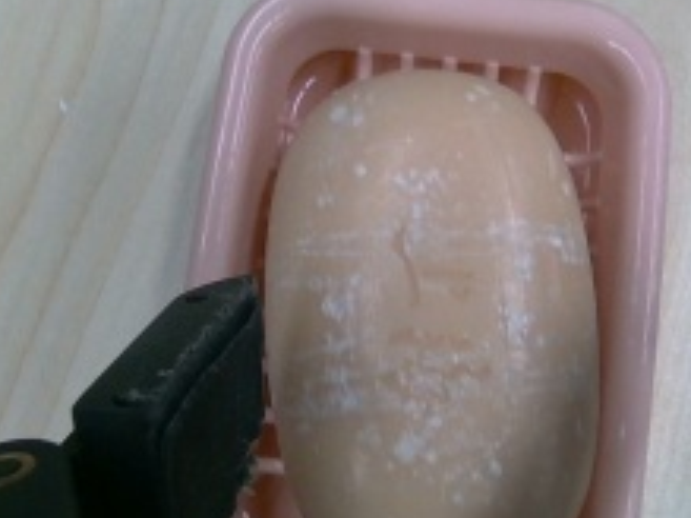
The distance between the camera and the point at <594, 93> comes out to thirteen centimetres.
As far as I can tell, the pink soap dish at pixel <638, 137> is twelve centimetres from the camera.
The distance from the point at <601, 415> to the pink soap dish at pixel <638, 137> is five centimetres.
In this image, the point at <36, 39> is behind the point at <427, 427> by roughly seven centimetres.
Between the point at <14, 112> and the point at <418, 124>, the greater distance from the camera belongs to the point at <14, 112>.
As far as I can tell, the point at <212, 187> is thirteen centimetres from the camera.
